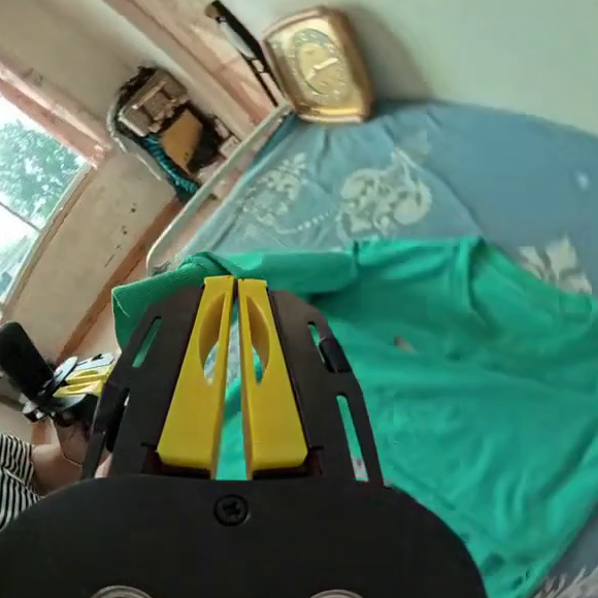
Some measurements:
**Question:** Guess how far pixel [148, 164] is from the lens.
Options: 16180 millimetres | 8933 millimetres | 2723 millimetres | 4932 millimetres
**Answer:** 2723 millimetres

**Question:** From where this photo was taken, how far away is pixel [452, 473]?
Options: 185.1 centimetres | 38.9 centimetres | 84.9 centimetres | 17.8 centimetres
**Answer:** 38.9 centimetres

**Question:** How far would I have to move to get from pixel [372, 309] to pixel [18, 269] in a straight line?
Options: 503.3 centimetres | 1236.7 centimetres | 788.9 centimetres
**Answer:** 503.3 centimetres

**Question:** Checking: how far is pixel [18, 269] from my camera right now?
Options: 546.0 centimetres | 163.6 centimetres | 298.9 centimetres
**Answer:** 298.9 centimetres

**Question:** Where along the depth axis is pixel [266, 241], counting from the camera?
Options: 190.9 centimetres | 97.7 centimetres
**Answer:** 97.7 centimetres

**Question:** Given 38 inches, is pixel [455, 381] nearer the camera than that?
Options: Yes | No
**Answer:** Yes

